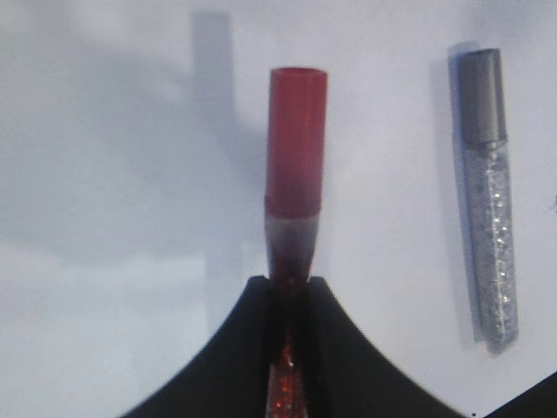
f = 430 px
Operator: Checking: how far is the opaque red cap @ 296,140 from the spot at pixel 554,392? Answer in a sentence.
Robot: The vector from the opaque red cap @ 296,140 to the spot at pixel 554,392 has a length of 21.0 centimeters.
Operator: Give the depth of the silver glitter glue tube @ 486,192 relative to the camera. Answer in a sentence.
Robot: The silver glitter glue tube @ 486,192 appears at a camera distance of 15.8 centimeters.
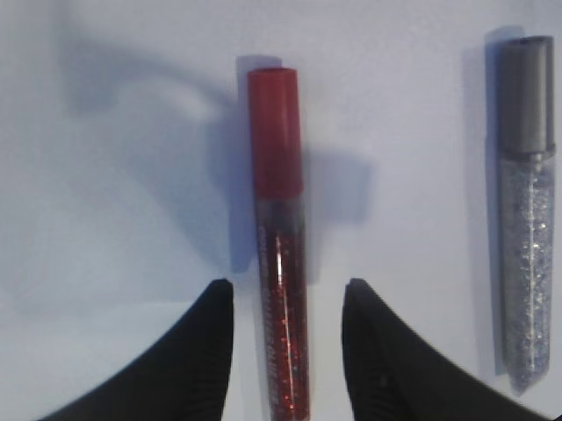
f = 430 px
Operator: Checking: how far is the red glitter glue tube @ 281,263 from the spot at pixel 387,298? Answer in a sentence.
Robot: The vector from the red glitter glue tube @ 281,263 to the spot at pixel 387,298 has a length of 4.6 centimeters.
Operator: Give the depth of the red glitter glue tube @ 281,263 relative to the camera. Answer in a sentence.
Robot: The red glitter glue tube @ 281,263 appears at a camera distance of 12.1 centimeters.
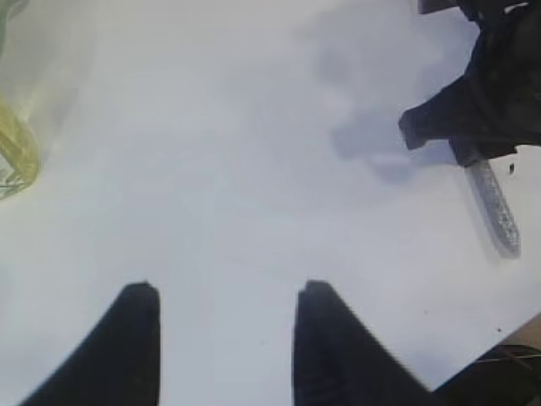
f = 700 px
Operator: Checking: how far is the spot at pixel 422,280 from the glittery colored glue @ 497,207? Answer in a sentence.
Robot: The vector from the spot at pixel 422,280 to the glittery colored glue @ 497,207 has a length of 7.3 centimeters.
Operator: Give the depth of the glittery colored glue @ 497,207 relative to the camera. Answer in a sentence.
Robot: The glittery colored glue @ 497,207 appears at a camera distance of 49.9 centimeters.
